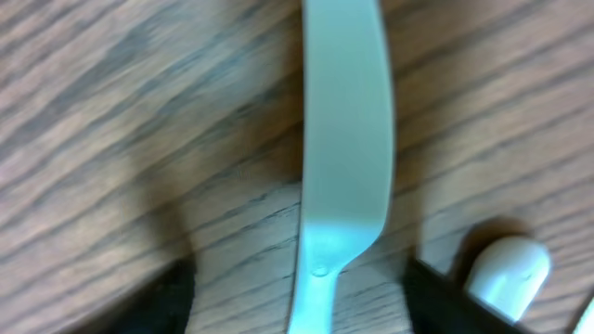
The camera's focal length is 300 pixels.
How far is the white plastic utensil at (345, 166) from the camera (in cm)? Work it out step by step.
True span ≈ 2.0 cm
Opposite edges: (304, 165), (392, 169)
Span in pixels = √((392 - 304)² + (169 - 165)²) = 88 px
Distance = focal length · true span / span in pixels = 300 · 2.0 / 88 = 6.8 cm
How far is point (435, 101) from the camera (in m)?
0.07
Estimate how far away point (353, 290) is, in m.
0.10
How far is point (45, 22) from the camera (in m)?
0.07
